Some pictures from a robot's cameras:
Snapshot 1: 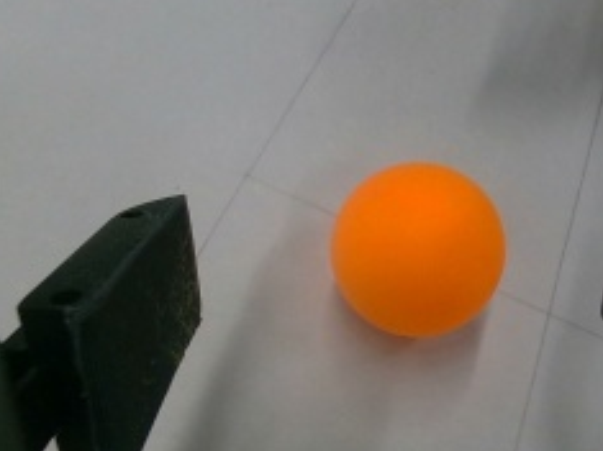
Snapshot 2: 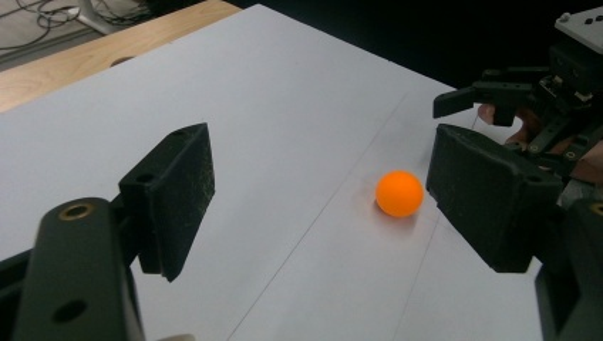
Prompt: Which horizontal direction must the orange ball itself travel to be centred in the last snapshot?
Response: Left.

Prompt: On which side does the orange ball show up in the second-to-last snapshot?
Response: Right.

